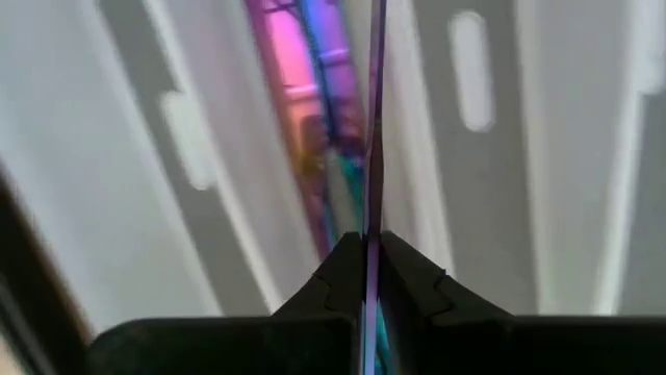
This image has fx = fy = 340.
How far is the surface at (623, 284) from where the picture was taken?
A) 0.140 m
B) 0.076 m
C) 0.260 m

A

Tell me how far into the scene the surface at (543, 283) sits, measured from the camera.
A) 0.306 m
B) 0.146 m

B

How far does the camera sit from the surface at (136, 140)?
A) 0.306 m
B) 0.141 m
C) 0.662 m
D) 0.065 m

B

